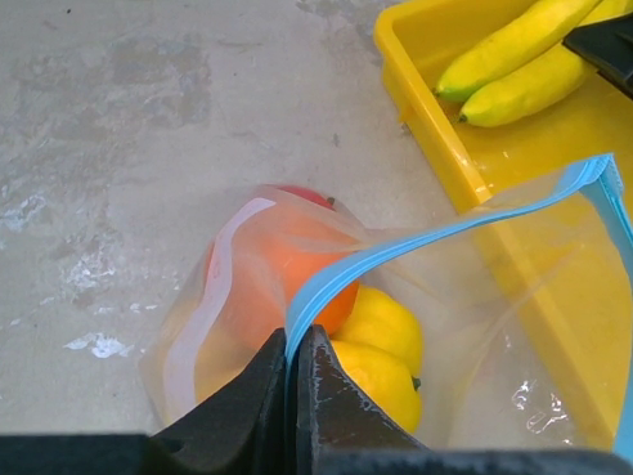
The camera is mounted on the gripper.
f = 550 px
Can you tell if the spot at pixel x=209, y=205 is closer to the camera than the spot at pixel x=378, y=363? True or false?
false

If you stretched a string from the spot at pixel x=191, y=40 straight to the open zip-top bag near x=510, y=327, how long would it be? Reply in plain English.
Approximately 32.4 centimeters.

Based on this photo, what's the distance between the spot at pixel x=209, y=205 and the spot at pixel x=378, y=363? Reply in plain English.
I get 19.8 centimeters.

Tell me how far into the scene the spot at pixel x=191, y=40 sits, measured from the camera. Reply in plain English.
Roughly 43.6 centimeters.

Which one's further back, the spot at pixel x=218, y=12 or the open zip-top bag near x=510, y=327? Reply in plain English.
The more distant is the spot at pixel x=218, y=12.

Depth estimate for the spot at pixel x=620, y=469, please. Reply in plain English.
I'd say 3.2 centimeters.

